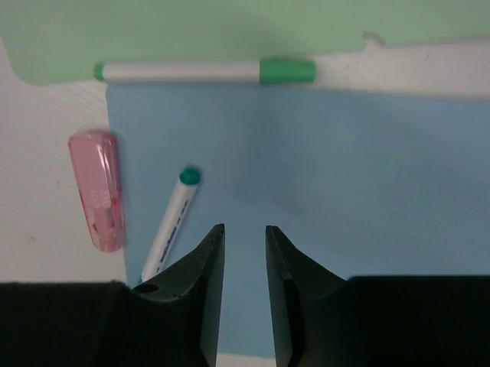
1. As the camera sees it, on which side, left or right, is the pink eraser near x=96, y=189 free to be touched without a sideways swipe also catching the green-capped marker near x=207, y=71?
Left.
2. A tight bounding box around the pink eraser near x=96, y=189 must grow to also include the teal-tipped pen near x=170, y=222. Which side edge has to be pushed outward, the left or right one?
Right.
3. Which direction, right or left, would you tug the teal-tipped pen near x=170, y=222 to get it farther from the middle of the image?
Left.
